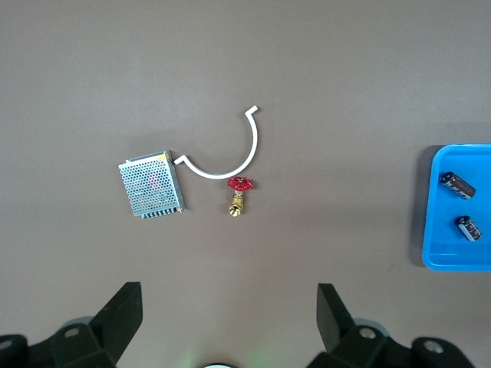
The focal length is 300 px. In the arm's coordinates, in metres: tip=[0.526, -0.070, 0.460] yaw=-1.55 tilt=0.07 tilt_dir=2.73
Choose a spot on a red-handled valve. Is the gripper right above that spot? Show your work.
Red-handled valve: at (241, 184)
Where the gripper would land: (249, 186)
Error right in the image ~ -0.015 m
Error up in the image ~ 0.004 m
Image right, in the arm's axes = (cos(yaw), sin(yaw)) = (cos(-1.55), sin(-1.55)) = (0.021, -1.000)
Image up, in the arm's axes = (-sin(yaw), cos(yaw)) = (1.000, 0.021)
Move = error right * image right + error up * image up = -0.015 * (0.021, -1.000) + 0.004 * (1.000, 0.021) = (0.004, 0.015) m
Target = tip + move = (0.526, -0.070) + (0.004, 0.015) = (0.530, -0.055) m
Length of the move = sqrt(0.004**2 + 0.015**2) = 0.016 m
Lined up (within 0.02 m)? 0.016 < 0.02, so yes
